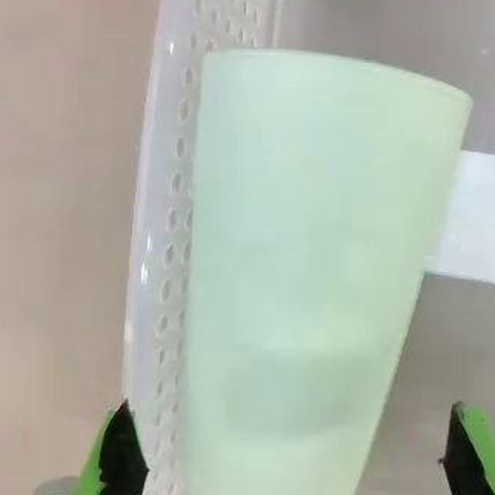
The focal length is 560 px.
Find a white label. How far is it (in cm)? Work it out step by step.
Pixel: (481, 219)
Edges: (463, 279), (488, 153)
Span in pixels = sqrt((488 - 463)^2 + (279 - 153)^2) = 128 px
Real span: about 5.2 cm
Distance = focal length * real span / span in pixels = 560 * 5.2 / 128 = 22.8 cm
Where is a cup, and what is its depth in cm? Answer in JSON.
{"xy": [309, 292], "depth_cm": 14.1}
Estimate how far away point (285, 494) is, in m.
0.165
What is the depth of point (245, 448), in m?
0.161
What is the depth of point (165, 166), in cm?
17.3
